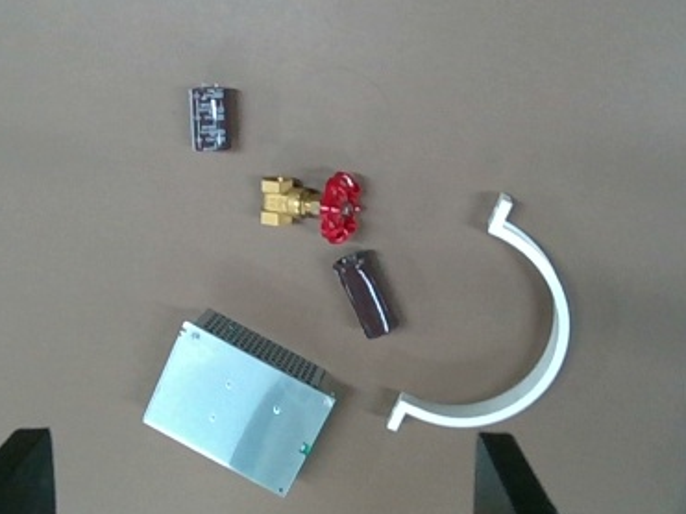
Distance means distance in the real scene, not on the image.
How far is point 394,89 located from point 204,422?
29.6cm

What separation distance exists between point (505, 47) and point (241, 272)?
26.3 cm

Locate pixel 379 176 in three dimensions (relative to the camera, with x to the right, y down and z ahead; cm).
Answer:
(2.7, -6.1, 53.7)

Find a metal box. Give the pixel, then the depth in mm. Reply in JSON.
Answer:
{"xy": [241, 405], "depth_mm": 562}

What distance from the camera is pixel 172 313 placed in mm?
592

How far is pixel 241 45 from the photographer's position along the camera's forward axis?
52.5 cm

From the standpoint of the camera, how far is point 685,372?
1.779ft

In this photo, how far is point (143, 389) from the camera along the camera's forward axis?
615 millimetres

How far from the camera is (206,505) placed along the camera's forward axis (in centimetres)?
63.5

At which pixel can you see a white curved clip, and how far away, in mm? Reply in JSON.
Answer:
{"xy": [561, 328], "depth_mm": 522}

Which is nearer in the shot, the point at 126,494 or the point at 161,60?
the point at 161,60

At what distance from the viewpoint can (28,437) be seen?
0.478 feet

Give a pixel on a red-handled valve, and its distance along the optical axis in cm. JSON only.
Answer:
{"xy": [315, 204], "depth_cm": 52.4}

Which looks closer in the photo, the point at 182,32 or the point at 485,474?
the point at 485,474

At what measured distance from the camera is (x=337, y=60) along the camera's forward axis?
0.518m

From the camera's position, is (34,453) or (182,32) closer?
(34,453)

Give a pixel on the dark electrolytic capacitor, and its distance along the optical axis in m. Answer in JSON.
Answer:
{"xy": [359, 294], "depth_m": 0.540}

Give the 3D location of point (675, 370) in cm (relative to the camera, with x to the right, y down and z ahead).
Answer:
(24.3, 8.2, 54.3)

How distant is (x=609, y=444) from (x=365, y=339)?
0.659ft

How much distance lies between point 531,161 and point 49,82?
1.246ft

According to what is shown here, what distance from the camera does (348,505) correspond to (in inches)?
24.17
